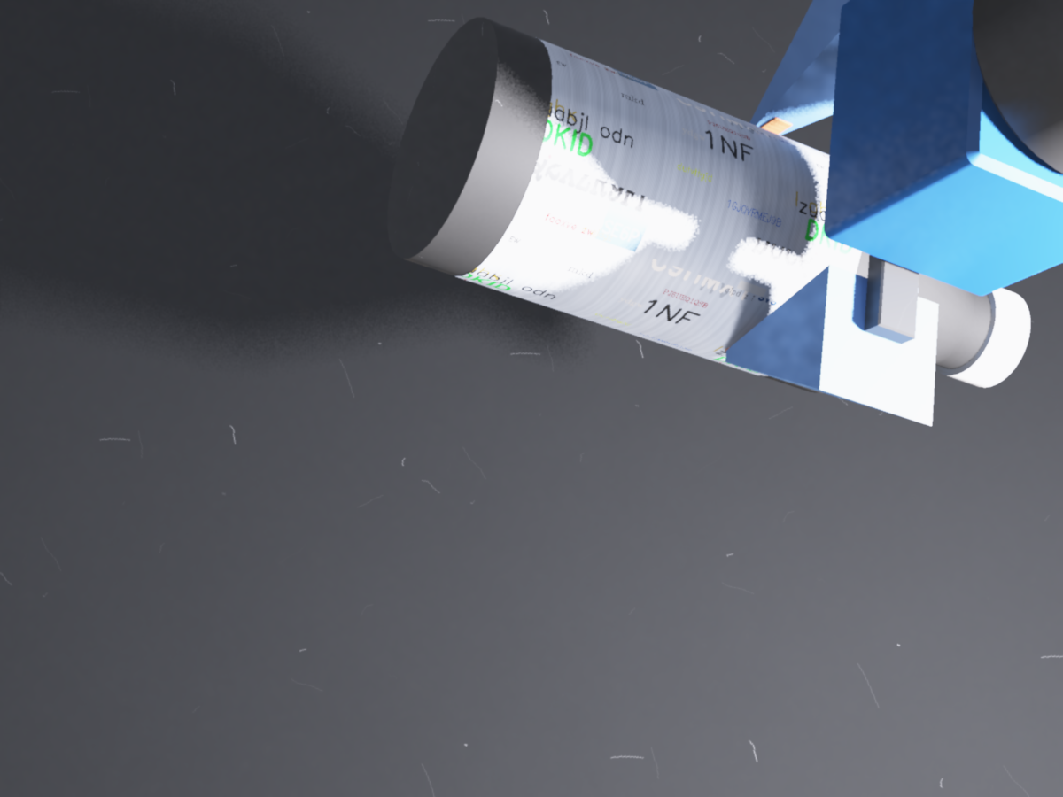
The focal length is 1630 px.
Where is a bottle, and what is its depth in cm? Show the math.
Location: (634, 205)
Edges: (590, 320), (678, 95)
Span in pixels = √((678 - 590)² + (320 - 95)²) = 242 px
Physical span ≈ 6.3 cm
Depth = focal length × physical span / span in pixels = 1630 × 6.3 / 242 = 42.4 cm
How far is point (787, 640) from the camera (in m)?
0.682
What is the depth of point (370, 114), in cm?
78.2
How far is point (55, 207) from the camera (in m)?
0.762
